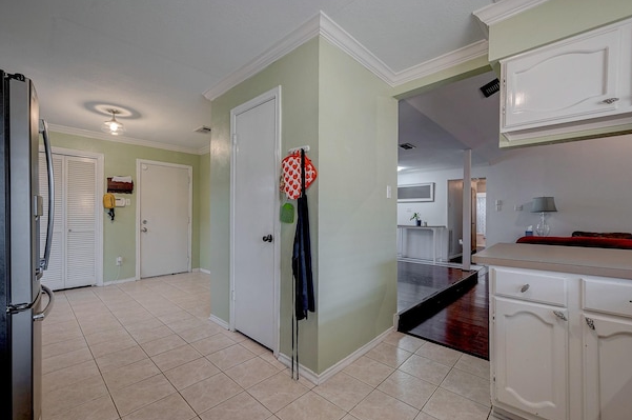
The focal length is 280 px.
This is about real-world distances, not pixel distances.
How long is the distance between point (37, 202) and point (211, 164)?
1877 millimetres

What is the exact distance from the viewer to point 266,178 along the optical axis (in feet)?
7.47

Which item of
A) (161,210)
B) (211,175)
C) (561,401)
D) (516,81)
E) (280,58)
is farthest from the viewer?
(161,210)

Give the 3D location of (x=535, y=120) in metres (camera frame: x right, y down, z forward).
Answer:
(1.33, -0.54, 1.67)

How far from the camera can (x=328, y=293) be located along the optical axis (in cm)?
196

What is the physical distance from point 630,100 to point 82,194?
5906mm

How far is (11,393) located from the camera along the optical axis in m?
1.08

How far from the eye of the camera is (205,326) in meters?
2.80

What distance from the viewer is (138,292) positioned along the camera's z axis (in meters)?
4.03

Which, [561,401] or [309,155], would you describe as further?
[309,155]

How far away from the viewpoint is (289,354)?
2073 millimetres

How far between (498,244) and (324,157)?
1422 mm

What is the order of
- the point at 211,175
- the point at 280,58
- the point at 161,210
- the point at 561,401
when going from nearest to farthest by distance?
the point at 561,401, the point at 280,58, the point at 211,175, the point at 161,210

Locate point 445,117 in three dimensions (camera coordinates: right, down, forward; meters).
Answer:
(1.72, -1.23, 3.68)

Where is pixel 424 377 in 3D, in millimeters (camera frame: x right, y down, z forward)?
(755, 1164, 1918)

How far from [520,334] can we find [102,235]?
5.34m

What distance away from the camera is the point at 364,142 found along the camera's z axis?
2298 millimetres

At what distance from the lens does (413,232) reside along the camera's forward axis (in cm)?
688

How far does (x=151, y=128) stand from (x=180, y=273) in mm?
2602

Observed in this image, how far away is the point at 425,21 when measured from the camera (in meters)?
1.84

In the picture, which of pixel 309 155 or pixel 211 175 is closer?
pixel 309 155

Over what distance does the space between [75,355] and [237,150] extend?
213cm

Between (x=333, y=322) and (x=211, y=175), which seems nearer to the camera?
(x=333, y=322)
